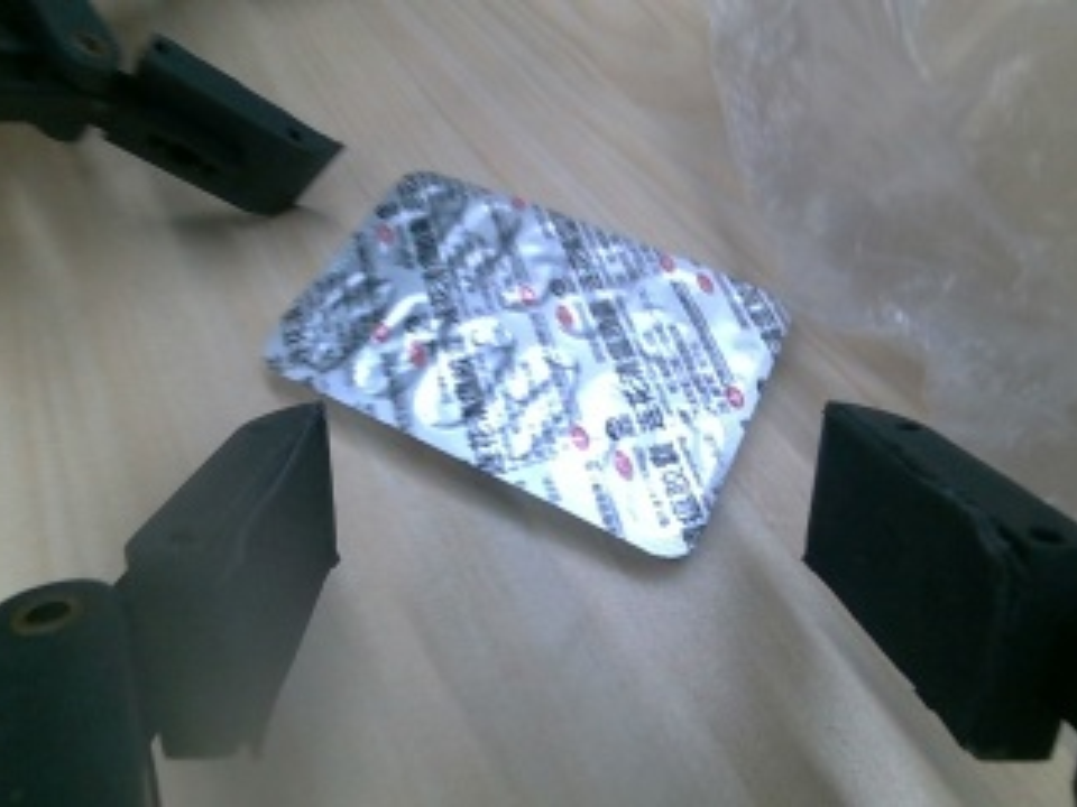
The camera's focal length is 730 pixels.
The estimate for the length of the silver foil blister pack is 89 millimetres.
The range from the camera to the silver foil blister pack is 141 millimetres.
